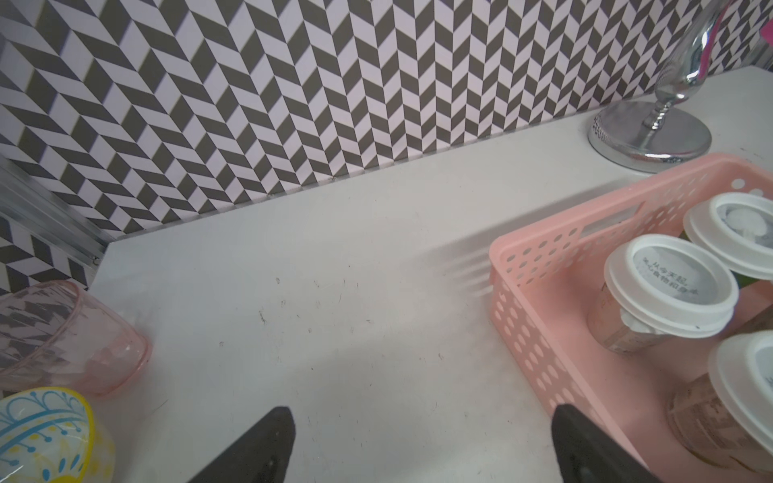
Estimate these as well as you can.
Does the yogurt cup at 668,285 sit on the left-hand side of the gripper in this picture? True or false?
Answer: False
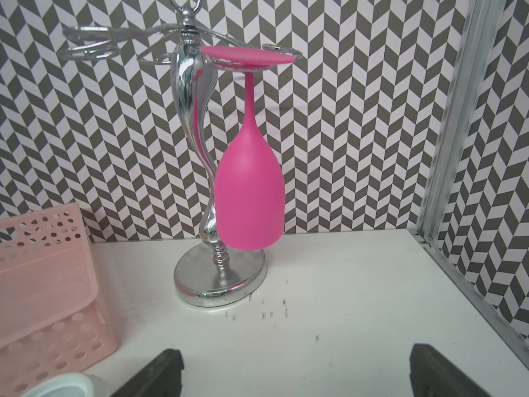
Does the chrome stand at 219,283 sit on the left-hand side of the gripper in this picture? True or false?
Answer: True
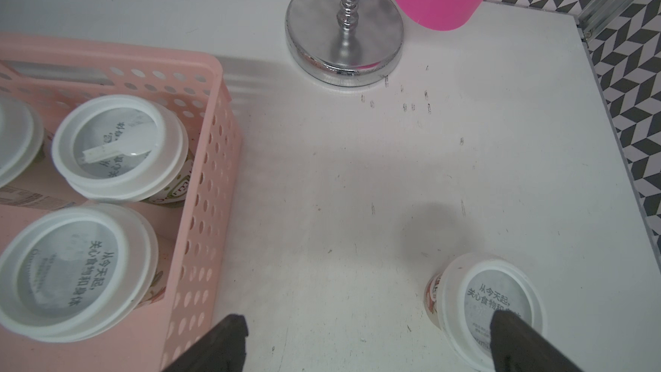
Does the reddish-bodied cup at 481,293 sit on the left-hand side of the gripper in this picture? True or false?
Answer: False
